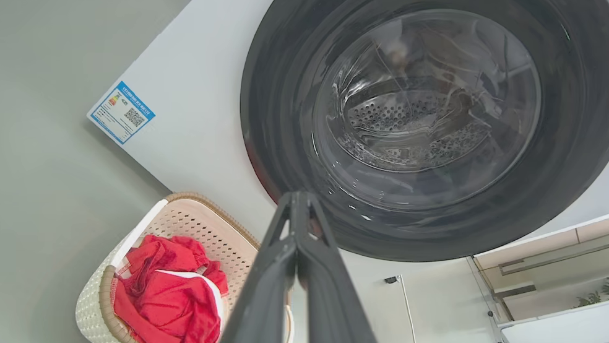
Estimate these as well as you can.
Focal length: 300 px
> please estimate depth for the spot at pixel (x=585, y=176)
Answer in m. Digits only.
0.403
> Nearer to camera: the spot at pixel (x=588, y=39), or the spot at pixel (x=237, y=119)?
spot at pixel (x=588, y=39)
> which is nearer, the spot at pixel (x=476, y=82) or the spot at pixel (x=397, y=195)
spot at pixel (x=476, y=82)
> Depth reading at the spot at pixel (x=385, y=42) in m? Digits only.
0.407
> What depth would a depth sensor at the camera report for the spot at pixel (x=207, y=73) in m? Digits only.
0.449
